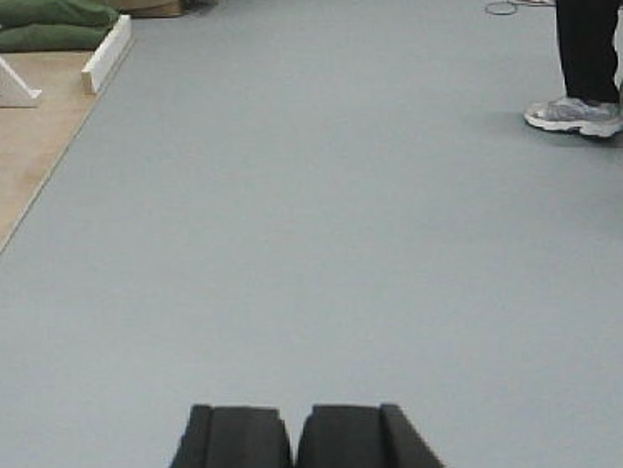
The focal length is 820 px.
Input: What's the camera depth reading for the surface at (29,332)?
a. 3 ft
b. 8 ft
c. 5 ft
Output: c. 5 ft
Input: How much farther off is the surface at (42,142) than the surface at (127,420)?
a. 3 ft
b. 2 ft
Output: a. 3 ft
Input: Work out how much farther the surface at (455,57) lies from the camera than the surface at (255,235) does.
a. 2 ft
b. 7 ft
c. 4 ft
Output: c. 4 ft
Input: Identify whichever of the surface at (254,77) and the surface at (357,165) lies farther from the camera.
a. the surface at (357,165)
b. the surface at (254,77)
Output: b. the surface at (254,77)
